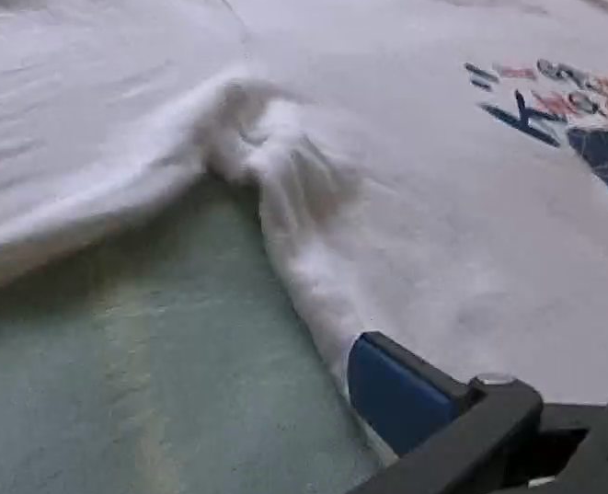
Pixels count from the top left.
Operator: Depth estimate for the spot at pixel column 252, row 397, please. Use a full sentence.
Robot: From the lens, the spot at pixel column 252, row 397 is about 17.3 centimetres away.
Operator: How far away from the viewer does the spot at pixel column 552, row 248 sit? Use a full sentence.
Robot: The depth of the spot at pixel column 552, row 248 is 25.2 centimetres.
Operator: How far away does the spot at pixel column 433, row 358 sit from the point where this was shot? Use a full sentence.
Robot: The range from the camera to the spot at pixel column 433, row 358 is 19.8 centimetres.
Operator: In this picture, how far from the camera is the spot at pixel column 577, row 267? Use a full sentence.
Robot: The depth at the spot at pixel column 577, row 267 is 25.0 centimetres.
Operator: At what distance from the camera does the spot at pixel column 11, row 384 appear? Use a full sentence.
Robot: The distance from the camera to the spot at pixel column 11, row 384 is 15.1 centimetres.
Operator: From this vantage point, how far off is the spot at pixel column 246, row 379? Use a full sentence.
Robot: Judging by eye, the spot at pixel column 246, row 379 is 17.6 centimetres from the camera.
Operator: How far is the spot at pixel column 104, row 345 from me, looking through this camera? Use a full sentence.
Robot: The range from the camera to the spot at pixel column 104, row 345 is 16.7 centimetres.
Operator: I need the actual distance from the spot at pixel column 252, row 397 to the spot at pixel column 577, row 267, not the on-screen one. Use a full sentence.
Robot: distance from the spot at pixel column 252, row 397 to the spot at pixel column 577, row 267 is roughly 14.4 centimetres
